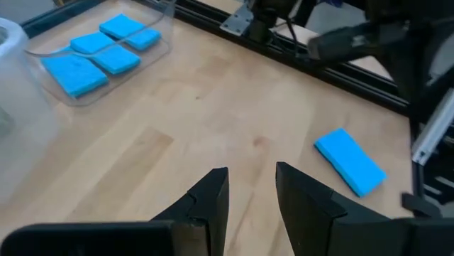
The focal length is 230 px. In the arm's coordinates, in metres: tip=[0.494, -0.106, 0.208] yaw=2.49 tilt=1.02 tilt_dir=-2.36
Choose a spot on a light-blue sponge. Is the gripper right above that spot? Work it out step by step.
Light-blue sponge: at (363, 175)
Spot straight below the gripper: (200, 251)
Offset right in the image ≈ 0.236 m
Offset up in the image ≈ 0.107 m
Image right, in the arm's axes = (cos(yaw), sin(yaw)) = (cos(2.49), sin(2.49)) = (-0.795, 0.606)
Image up, in the arm's axes = (-sin(yaw), cos(yaw)) = (-0.606, -0.795)
Move = offset right * image right + offset up * image up = 0.236 * (-0.795, 0.606) + 0.107 * (-0.606, -0.795) = (-0.252, 0.058) m
Goal = tip + move = (0.494, -0.106) + (-0.252, 0.058) = (0.242, -0.048) m
Distance to move = sqrt((-0.252)^2 + 0.058^2) = 0.259 m
Lined up (within 0.02 m)? 0.259 >= 0.02, so no
